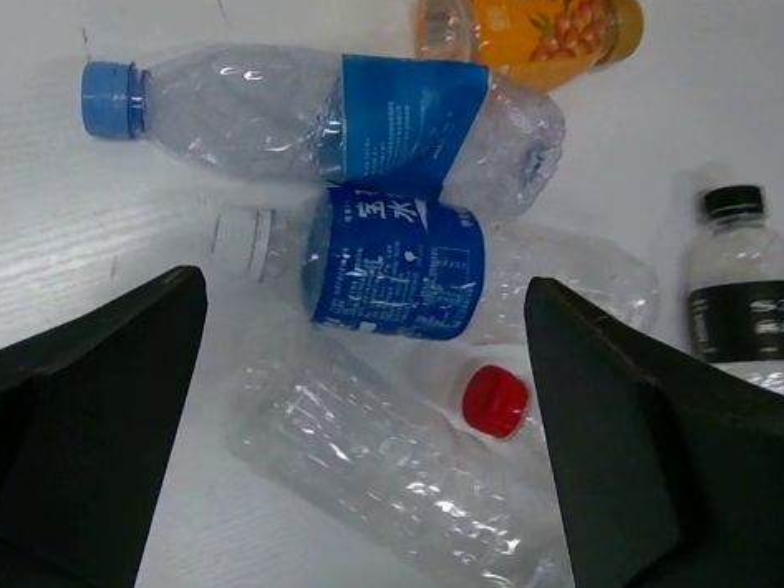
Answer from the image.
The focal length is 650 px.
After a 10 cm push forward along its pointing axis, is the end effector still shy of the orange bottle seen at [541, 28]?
Yes
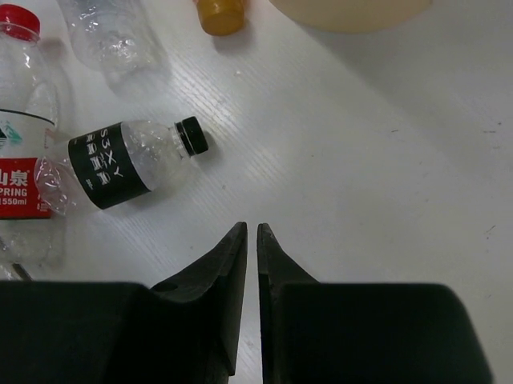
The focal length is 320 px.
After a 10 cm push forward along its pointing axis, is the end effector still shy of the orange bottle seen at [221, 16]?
Yes
